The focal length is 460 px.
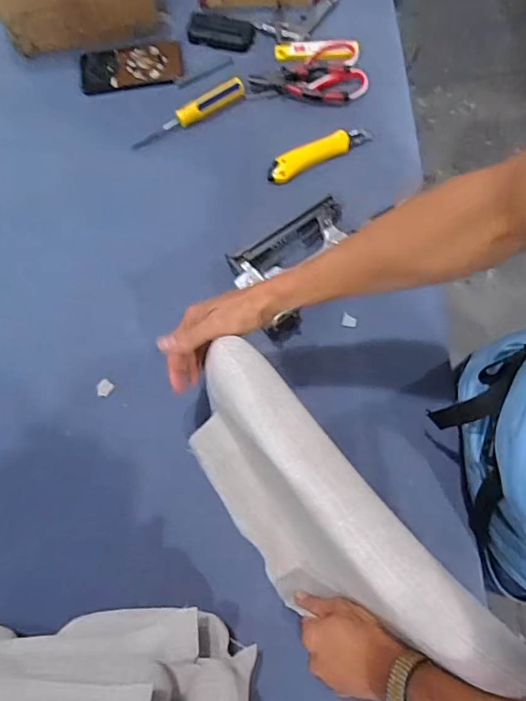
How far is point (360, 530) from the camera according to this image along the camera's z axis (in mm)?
362

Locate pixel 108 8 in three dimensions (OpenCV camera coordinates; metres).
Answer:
(-0.241, -0.535, 0.709)

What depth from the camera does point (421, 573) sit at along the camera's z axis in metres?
0.356

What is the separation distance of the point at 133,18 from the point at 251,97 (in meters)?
0.234

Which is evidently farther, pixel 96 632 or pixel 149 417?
pixel 149 417

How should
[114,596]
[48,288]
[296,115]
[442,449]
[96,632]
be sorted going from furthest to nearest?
[296,115] > [48,288] > [442,449] > [114,596] > [96,632]

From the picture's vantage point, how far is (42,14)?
701 millimetres

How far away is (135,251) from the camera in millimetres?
663

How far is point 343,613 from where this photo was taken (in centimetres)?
48.7

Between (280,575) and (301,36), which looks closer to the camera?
(280,575)

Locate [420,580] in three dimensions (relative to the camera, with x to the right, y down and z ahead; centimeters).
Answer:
(12.1, 17.5, 35.4)

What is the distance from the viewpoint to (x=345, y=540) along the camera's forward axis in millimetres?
363

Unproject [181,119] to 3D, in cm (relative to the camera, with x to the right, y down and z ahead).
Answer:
(-12.6, -36.0, 70.8)

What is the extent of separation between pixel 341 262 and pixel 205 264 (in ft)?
0.948

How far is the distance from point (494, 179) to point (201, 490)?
0.477m

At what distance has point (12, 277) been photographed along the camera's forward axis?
0.645 m

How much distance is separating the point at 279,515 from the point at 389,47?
2.449 ft

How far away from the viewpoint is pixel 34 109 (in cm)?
70.9

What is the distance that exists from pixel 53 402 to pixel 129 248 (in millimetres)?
238

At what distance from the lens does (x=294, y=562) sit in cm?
53.8

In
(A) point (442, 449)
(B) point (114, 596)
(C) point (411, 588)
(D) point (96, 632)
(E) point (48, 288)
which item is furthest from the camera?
(E) point (48, 288)

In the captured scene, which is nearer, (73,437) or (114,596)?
(114,596)

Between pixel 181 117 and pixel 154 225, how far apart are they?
18.5cm
